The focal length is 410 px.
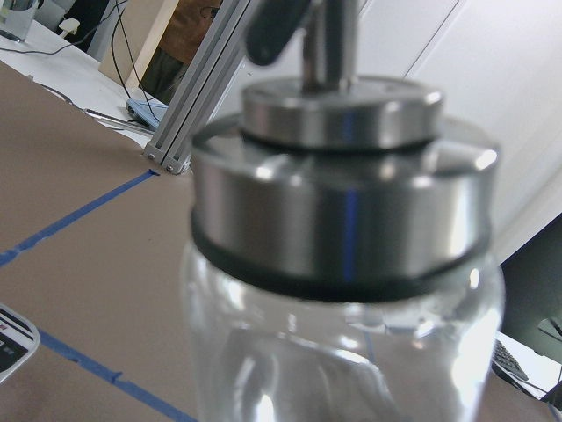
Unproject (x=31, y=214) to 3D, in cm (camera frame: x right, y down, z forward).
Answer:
(-23.9, 0.5, 38.6)

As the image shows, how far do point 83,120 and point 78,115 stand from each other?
1.5 cm

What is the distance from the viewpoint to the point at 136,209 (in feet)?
1.643

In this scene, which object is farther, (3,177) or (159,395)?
(3,177)

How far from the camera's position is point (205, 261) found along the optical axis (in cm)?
33.2

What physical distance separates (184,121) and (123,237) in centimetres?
23.2

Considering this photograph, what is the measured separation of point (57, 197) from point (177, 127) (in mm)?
223

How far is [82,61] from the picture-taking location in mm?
1199

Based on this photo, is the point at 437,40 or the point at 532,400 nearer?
the point at 532,400

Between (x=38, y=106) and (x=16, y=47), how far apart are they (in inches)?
22.88

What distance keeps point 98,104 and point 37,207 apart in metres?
0.673

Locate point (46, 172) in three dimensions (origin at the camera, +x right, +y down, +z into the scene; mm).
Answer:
(-265, -42, 457)

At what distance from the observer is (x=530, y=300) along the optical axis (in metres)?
0.799

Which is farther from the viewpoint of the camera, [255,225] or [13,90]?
[13,90]

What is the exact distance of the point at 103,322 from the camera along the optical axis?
1.090 ft

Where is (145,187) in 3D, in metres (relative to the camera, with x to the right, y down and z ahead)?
(-0.188, -0.030, 0.557)

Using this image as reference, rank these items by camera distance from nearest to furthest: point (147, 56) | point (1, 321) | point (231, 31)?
1. point (1, 321)
2. point (231, 31)
3. point (147, 56)

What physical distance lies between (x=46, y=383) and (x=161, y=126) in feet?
1.383

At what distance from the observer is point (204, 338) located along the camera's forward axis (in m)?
0.298

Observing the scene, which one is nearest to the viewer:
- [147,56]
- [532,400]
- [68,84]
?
[532,400]

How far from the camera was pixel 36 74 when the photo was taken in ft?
3.029

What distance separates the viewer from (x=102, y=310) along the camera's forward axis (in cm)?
34.1

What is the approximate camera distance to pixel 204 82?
584 millimetres
